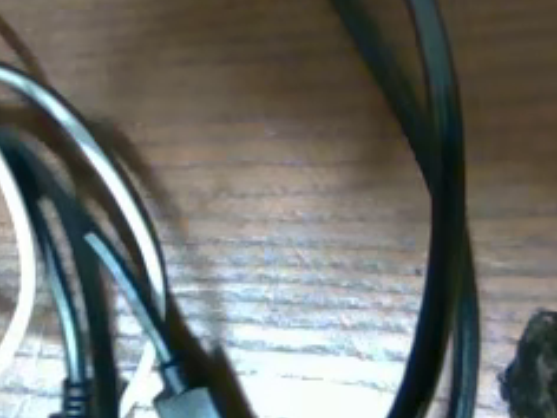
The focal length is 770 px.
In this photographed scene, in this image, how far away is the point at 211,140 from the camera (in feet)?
0.53

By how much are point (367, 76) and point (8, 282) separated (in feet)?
0.29

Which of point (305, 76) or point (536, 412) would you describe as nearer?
point (536, 412)

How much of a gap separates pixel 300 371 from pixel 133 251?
0.138ft

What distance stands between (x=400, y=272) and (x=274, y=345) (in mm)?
29

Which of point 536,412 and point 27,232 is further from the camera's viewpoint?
point 27,232

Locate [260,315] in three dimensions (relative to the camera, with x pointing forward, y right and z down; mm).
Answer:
(163, -4, 22)

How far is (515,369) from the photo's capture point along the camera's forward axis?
0.10m

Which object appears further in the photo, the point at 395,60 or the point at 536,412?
the point at 395,60

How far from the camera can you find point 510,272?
6.20 inches

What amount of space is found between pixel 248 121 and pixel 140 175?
26mm

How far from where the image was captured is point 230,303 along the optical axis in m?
0.16

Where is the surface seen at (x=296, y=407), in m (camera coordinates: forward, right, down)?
(0.165, 0.003, 0.040)

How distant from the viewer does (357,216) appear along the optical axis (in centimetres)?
15.9

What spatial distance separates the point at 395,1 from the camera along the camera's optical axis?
0.15 m

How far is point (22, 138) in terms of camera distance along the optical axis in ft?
0.54

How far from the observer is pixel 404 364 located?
162mm

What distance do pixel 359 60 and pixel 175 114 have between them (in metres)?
0.04

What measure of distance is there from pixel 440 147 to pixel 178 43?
0.06 meters

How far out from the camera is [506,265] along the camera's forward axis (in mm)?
158

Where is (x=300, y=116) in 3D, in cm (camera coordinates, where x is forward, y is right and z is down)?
(15.8, 0.4, -1.9)
